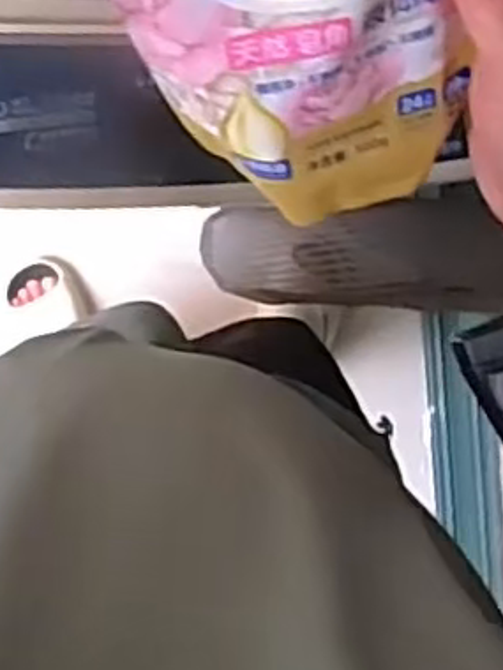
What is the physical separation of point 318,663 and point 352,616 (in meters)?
0.025

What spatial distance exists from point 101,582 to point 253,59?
0.612 ft

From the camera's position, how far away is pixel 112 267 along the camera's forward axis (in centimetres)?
133.7

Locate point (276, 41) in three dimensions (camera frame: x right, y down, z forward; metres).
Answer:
(0.009, -0.102, 0.366)

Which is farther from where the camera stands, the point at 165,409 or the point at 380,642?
the point at 165,409

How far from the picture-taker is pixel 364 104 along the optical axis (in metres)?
0.397

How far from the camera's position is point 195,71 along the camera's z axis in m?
0.373

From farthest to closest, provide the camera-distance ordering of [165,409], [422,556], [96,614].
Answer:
[165,409] > [422,556] > [96,614]

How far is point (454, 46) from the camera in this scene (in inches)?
15.44

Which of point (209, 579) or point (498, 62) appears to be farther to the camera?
point (498, 62)

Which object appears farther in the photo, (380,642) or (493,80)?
(493,80)

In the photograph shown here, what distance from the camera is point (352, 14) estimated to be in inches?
14.22

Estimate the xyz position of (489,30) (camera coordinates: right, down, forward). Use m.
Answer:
(0.081, -0.104, 0.362)

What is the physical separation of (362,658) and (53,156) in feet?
1.138

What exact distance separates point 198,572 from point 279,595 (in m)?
0.023

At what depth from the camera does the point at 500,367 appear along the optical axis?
397mm

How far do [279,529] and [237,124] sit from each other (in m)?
0.152

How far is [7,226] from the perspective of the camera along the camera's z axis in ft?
4.376

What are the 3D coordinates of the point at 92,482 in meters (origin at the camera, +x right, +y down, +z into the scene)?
(-0.049, 0.045, 0.333)

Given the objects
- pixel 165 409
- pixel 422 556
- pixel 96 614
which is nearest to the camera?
pixel 96 614

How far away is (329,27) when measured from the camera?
1.190 feet

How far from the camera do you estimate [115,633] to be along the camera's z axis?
10.66 inches

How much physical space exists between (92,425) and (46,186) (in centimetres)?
21.7
